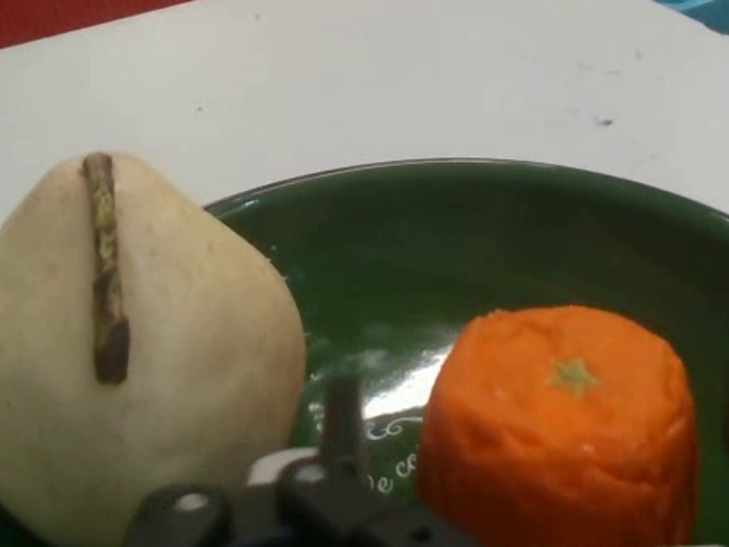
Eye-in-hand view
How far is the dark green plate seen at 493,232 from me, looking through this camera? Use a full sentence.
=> The camera is separated from the dark green plate seen at 493,232 by 28.2 centimeters.
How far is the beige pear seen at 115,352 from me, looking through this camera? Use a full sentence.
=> The camera is separated from the beige pear seen at 115,352 by 17.0 centimeters.
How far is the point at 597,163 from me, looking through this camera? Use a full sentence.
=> The camera is separated from the point at 597,163 by 34.3 centimeters.
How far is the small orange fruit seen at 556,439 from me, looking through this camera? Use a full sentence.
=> The camera is separated from the small orange fruit seen at 556,439 by 17.3 centimeters.
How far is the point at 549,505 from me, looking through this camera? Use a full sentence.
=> The camera is separated from the point at 549,505 by 17.1 centimeters.
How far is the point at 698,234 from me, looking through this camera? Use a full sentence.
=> The camera is separated from the point at 698,234 by 25.5 centimeters.
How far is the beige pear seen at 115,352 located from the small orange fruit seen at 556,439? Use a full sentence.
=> The real-world distance between the beige pear seen at 115,352 and the small orange fruit seen at 556,439 is approximately 8.0 centimeters.
